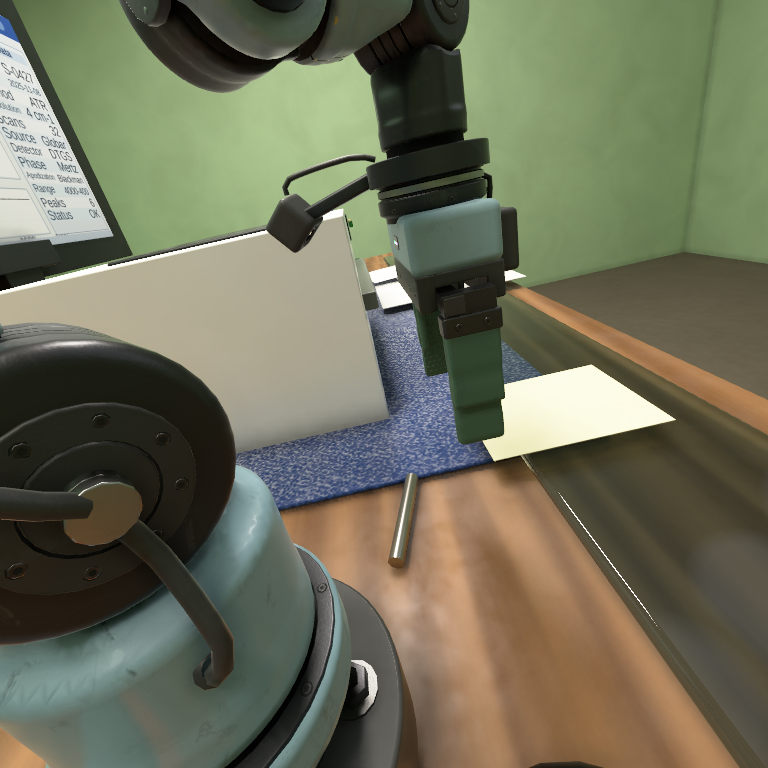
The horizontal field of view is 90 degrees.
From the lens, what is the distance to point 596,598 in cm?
26.0

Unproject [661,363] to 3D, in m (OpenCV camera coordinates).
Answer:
(0.367, -0.027, 0.506)

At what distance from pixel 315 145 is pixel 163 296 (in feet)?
9.824

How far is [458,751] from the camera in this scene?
8.07 inches

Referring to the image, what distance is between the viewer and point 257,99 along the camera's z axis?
271.7 centimetres

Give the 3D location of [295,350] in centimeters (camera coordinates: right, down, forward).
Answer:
(-10.5, -4.0, 45.4)

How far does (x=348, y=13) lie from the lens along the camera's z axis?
14.8 centimetres

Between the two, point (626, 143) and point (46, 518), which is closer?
point (46, 518)

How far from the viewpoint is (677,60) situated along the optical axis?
2856 millimetres

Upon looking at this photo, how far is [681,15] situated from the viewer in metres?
2.743

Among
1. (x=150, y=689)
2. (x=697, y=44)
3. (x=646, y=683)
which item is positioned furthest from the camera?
(x=697, y=44)

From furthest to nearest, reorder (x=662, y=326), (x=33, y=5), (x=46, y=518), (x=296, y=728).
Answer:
1. (x=33, y=5)
2. (x=662, y=326)
3. (x=296, y=728)
4. (x=46, y=518)

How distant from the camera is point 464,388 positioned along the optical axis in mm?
215

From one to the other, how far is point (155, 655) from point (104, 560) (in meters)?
0.031

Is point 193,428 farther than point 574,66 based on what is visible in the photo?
No

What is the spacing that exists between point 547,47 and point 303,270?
11.504 ft

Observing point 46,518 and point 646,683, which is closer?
point 46,518

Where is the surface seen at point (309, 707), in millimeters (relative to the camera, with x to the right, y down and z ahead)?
(-28, 120, 142)

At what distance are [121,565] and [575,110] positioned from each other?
3.869 metres

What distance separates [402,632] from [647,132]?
4.095 m

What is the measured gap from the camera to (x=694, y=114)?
301.9 cm

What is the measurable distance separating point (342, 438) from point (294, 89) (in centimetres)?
315.5

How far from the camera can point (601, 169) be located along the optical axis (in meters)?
3.125
